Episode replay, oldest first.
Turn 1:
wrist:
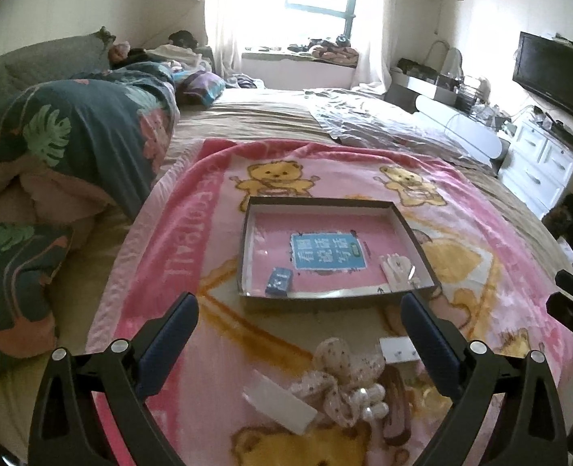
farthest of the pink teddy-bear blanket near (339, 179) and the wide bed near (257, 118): The wide bed.
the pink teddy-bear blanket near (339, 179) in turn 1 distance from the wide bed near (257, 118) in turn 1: 566 millimetres.
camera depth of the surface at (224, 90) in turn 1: 1391 millimetres.
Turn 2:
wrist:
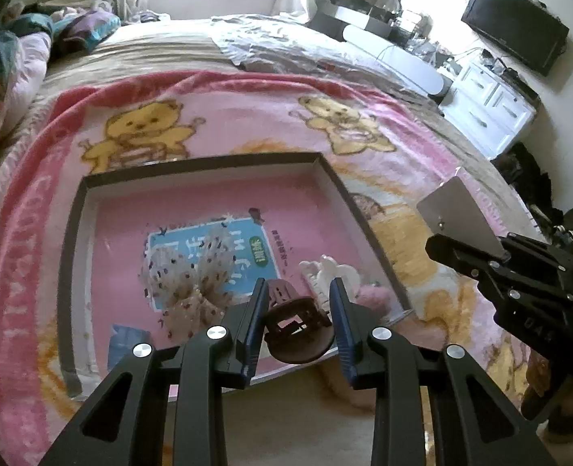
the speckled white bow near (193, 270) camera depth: 190 millimetres.
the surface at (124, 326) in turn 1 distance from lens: 285 millimetres.
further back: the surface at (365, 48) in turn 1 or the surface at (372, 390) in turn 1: The surface at (365, 48) in turn 1.
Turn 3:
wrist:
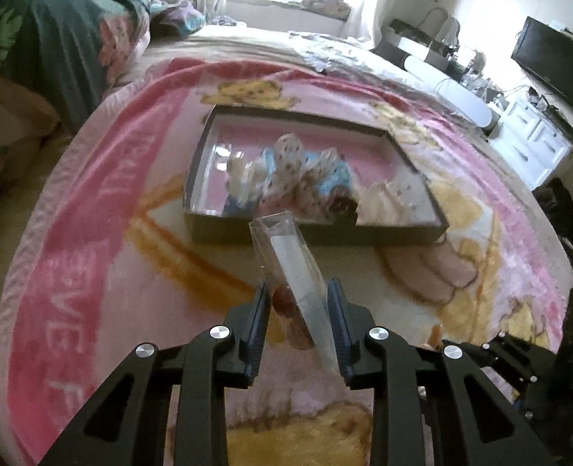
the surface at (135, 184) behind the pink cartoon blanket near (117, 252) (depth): 55 millimetres.
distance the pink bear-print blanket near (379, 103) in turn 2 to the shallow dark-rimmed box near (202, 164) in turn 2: 552 millimetres.
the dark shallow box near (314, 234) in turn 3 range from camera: 236 millimetres.
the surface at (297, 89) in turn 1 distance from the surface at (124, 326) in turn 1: 2832 millimetres.
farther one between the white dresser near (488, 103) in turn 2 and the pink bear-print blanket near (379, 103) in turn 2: The white dresser.
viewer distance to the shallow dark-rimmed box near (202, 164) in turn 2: 265 millimetres.
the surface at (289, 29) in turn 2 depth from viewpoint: 1026 millimetres.
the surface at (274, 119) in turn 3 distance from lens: 363 millimetres.
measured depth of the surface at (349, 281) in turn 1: 377 millimetres.
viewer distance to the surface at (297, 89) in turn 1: 2487 millimetres.
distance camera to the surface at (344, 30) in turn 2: 1677 millimetres.
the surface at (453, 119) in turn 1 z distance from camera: 1584 millimetres.
